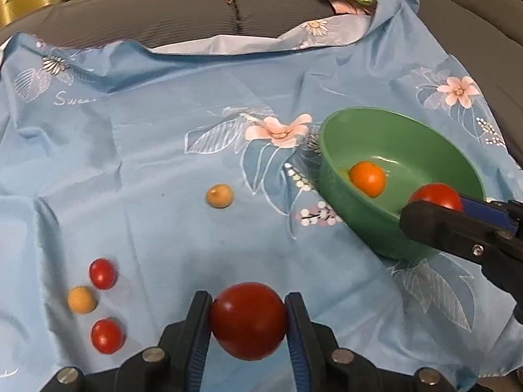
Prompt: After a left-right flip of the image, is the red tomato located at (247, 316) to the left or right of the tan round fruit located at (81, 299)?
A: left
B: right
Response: A: left

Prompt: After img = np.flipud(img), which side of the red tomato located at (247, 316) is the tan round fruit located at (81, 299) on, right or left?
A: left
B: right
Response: A: left

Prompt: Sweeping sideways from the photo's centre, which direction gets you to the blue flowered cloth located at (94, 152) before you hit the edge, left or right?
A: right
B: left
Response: B: left

